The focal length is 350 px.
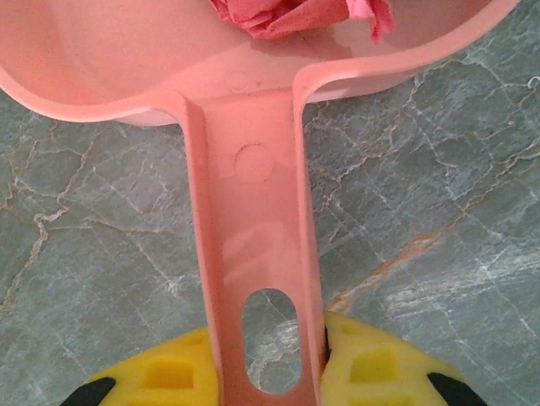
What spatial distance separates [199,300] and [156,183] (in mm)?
43

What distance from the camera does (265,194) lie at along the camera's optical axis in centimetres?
8.0

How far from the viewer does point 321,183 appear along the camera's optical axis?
11.1 cm

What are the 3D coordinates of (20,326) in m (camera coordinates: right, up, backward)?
(-0.095, -0.047, -0.130)

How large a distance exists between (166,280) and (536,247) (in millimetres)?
120

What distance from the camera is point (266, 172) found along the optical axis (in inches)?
3.17

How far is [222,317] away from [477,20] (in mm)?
82

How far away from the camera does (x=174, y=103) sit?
0.247 feet

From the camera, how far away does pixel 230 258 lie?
0.080 m

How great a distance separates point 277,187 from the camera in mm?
80

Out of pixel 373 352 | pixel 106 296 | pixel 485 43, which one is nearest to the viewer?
pixel 373 352

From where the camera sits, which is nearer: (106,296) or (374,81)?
(374,81)

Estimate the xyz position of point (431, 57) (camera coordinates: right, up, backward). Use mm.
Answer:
(33, 30, -71)

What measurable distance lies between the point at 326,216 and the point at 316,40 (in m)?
0.054

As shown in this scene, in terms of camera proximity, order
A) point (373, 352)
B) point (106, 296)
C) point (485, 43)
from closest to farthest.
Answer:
point (373, 352), point (485, 43), point (106, 296)

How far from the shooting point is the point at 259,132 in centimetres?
8.1

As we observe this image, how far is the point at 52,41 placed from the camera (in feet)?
0.353

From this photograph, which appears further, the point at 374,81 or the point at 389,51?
the point at 389,51

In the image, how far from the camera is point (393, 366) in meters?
0.066

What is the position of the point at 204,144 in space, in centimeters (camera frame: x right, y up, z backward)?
(-1.5, 1.4, -8.1)

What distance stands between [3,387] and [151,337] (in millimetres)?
68

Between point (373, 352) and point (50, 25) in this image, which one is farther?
point (50, 25)
